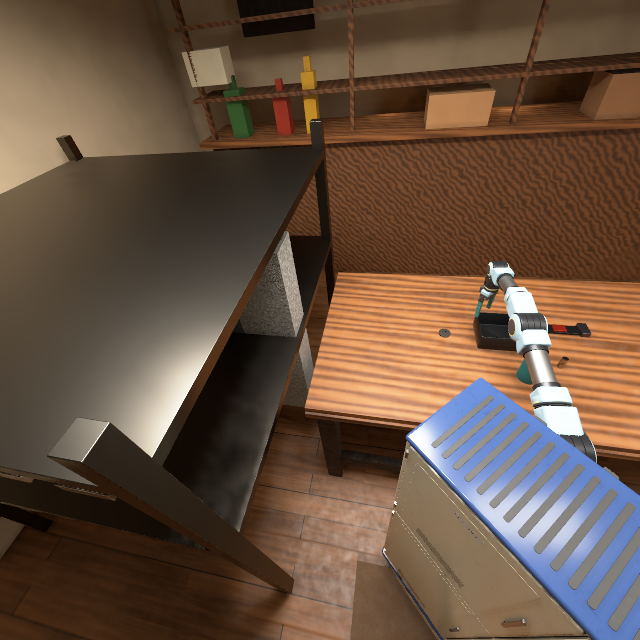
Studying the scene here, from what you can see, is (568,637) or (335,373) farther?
(335,373)

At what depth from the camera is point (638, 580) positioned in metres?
0.495

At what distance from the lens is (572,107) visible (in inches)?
98.81

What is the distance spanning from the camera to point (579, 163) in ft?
8.043

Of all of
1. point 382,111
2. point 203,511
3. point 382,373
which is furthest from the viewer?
point 382,111

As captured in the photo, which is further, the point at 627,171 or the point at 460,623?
the point at 627,171

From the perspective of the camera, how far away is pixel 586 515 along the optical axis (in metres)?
0.562

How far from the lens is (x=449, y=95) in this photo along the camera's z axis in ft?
7.549

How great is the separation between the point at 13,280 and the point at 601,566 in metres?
1.634

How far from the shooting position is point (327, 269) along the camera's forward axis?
2231mm

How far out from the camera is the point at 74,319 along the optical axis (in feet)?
2.782

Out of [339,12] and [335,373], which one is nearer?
[335,373]

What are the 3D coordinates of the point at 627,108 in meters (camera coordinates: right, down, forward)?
(2.121, -1.459, 2.167)

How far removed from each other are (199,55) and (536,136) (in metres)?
2.649

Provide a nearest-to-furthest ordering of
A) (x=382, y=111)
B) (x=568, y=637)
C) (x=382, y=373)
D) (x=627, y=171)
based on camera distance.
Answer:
(x=568, y=637) → (x=382, y=373) → (x=627, y=171) → (x=382, y=111)

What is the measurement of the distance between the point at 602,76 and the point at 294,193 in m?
2.527

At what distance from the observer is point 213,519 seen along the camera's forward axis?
0.779 metres

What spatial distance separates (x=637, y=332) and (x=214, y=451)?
205.5 cm

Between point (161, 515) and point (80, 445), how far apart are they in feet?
0.868

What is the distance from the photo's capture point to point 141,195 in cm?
145.4

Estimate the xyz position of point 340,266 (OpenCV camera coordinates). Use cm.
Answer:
(23.3, -60.8, 357.3)

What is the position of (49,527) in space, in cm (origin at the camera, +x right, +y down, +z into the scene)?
(-170.7, 130.9, 198.3)

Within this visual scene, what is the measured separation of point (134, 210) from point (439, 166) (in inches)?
93.67
